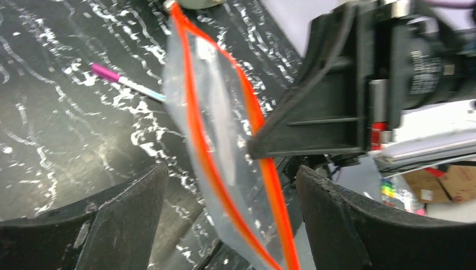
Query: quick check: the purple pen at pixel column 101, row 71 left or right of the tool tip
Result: That's left.
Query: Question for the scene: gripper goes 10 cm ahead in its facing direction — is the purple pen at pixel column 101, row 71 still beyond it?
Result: Yes.
